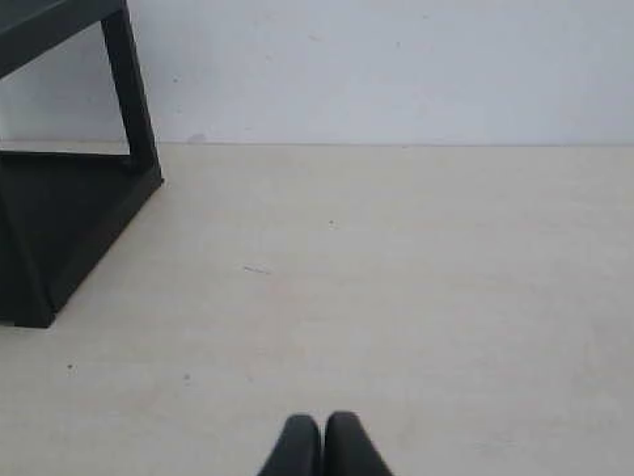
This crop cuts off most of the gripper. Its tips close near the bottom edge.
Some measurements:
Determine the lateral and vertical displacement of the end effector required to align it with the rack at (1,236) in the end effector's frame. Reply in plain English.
To line the gripper up with the rack at (1,236) in its own frame, it should move 201 mm to the left and 42 mm down.

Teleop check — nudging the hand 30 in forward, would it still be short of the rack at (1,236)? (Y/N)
N

